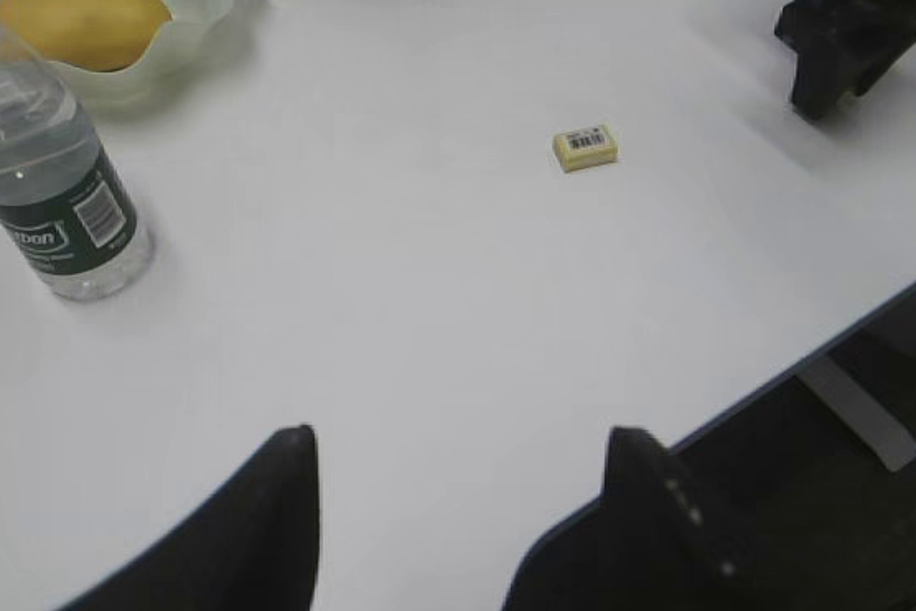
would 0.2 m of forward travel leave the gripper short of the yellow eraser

yes

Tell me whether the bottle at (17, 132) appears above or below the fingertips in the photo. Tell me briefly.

The bottle at (17, 132) appears above the fingertips in the photo.

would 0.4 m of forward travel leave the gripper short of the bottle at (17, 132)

no

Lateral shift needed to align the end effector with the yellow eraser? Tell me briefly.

Just about 0.078 m to the right.

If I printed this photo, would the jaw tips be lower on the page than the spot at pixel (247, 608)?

No.

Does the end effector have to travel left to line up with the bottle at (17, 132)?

yes

